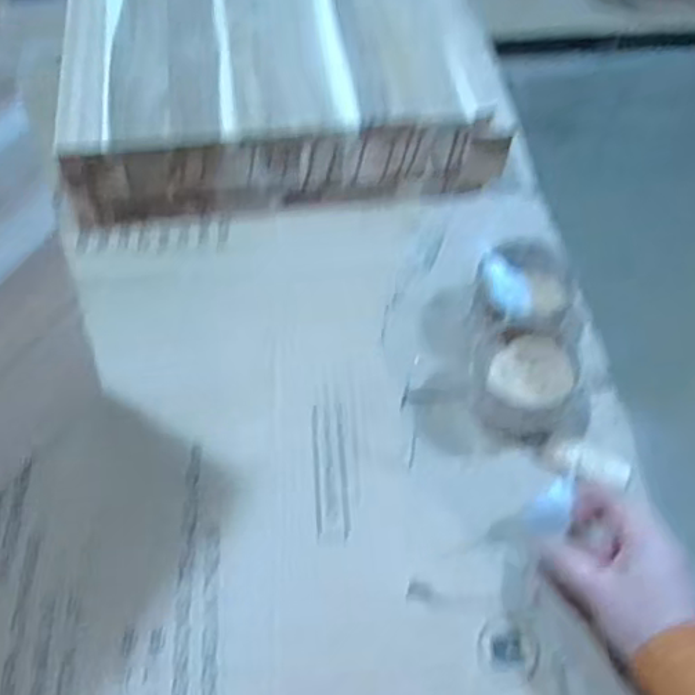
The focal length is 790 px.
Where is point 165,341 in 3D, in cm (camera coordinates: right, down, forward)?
(-15.7, -0.5, 66.6)

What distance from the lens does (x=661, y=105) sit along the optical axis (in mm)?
2002

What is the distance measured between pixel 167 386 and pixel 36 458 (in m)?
0.114

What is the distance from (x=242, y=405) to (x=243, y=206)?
21.2 centimetres

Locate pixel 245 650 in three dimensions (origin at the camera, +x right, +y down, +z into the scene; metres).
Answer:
(-0.069, 0.202, 0.534)

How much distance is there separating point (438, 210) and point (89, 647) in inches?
19.36

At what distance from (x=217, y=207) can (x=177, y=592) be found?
1.177 ft

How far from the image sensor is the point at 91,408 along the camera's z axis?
0.618 meters

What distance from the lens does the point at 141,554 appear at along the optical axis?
56.4 centimetres

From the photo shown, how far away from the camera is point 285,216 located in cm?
75.2

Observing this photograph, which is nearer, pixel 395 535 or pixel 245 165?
pixel 395 535

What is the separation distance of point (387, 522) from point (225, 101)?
0.392 meters

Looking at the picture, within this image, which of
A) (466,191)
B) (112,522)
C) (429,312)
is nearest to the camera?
(112,522)

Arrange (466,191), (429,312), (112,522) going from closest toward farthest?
(112,522), (429,312), (466,191)

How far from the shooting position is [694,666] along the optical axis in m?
0.470

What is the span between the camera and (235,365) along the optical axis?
654 mm

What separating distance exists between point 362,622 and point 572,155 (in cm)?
172.5

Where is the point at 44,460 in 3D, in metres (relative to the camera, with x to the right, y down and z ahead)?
(-0.232, 0.087, 0.594)

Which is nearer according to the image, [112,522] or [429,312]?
[112,522]

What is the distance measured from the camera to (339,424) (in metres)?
0.621

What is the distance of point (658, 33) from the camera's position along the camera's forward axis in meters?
2.160

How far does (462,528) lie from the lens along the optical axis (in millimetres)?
589

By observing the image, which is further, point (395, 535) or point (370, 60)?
point (370, 60)
